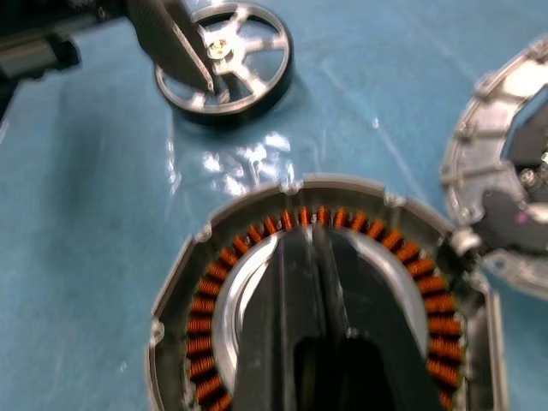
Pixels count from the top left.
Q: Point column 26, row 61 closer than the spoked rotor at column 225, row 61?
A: yes
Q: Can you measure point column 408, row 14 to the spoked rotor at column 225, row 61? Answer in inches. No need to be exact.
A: around 6 in
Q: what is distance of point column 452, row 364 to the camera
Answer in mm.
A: around 84 mm
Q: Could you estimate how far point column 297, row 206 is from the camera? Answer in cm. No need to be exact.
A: around 12 cm
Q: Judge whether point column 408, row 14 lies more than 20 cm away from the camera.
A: yes
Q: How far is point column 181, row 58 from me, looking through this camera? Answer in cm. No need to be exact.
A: around 11 cm
